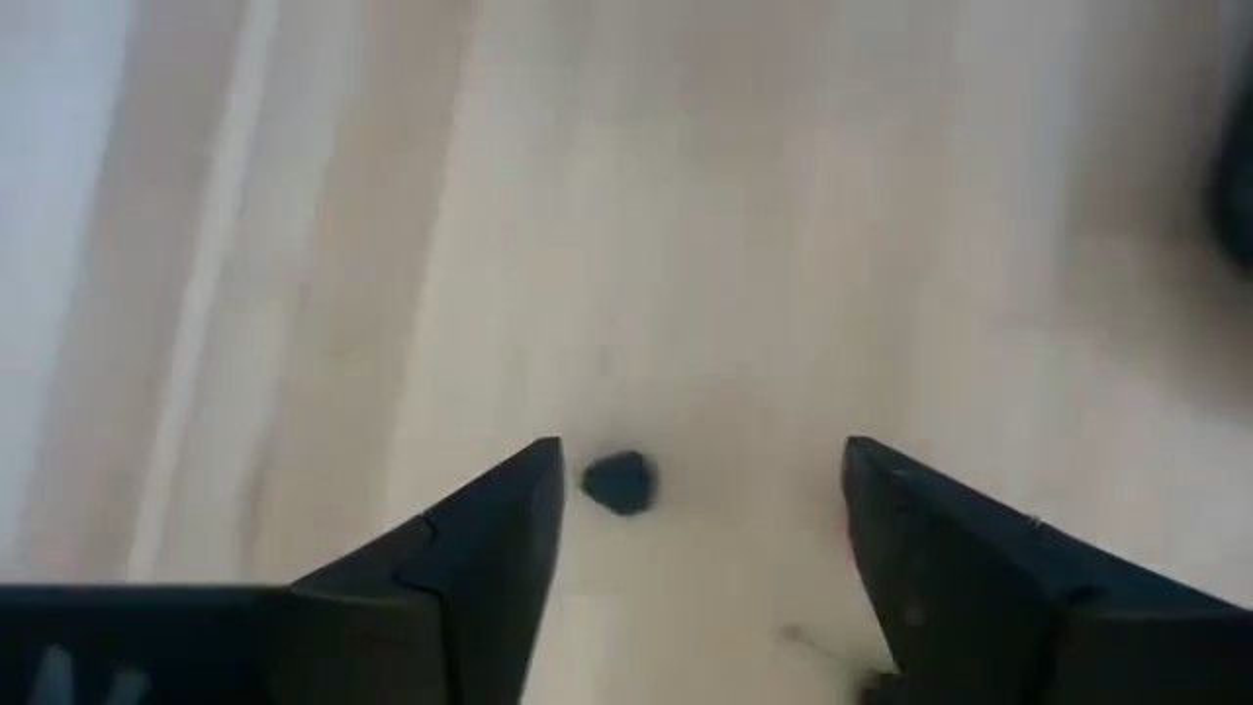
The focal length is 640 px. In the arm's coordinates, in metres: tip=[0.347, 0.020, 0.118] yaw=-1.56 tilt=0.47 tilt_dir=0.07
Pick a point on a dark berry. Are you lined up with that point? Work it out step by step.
Dark berry: pixel (621, 482)
Spot straight below the gripper: (671, 452)
Error right in the image ≈ -0.018 m
Error up in the image ≈ -0.011 m
Image right, in the arm's axes = (cos(yaw), sin(yaw)) = (cos(-1.56), sin(-1.56)) = (0.011, -1.000)
Image up, in the arm's axes = (-sin(yaw), cos(yaw)) = (1.000, 0.011)
Move = error right * image right + error up * image up = -0.018 * (0.011, -1.000) + (-0.011) * (1.000, 0.011) = (-0.011, 0.018) m
New position = tip + move = (0.347, 0.020) + (-0.011, 0.018) = (0.336, 0.038) m
Length of the move = sqrt((-0.011)^2 + 0.018^2) = 0.021 m
Lined up (within 0.02 m)? 0.021 >= 0.02, so no
